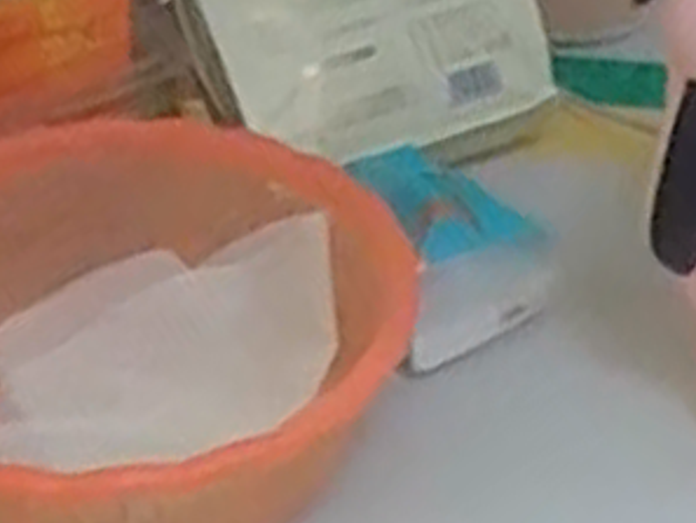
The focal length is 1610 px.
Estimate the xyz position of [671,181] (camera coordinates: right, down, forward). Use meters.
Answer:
(0.131, -0.032, 0.645)

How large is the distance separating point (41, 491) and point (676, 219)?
27.2cm

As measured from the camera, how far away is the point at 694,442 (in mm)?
778

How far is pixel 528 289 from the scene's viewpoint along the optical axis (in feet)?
2.526

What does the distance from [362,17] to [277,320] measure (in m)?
0.192

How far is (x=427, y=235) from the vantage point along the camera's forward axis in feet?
2.437

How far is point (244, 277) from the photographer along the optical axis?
0.762 m

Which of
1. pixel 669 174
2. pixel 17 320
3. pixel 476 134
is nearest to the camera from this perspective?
pixel 669 174

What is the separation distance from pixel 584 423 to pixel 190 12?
0.951ft

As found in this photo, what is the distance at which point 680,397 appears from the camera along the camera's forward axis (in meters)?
0.774

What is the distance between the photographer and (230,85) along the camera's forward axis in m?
0.820

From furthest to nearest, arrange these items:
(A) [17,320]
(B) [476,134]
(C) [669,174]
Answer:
(B) [476,134] > (A) [17,320] > (C) [669,174]

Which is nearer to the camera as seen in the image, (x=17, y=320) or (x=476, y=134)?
(x=17, y=320)

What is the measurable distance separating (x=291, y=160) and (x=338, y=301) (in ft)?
0.307

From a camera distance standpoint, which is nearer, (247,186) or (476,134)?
(247,186)

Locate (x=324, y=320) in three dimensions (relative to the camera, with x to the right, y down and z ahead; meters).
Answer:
(-0.011, 0.027, 0.742)

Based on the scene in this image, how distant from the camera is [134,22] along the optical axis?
812mm

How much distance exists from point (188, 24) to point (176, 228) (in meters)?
0.123

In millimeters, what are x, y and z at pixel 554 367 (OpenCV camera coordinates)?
(99, 50, 768)

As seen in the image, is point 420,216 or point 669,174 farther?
point 420,216

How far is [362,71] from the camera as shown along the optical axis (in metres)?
0.844

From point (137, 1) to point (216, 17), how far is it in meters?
0.043

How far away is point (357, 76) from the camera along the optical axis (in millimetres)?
844
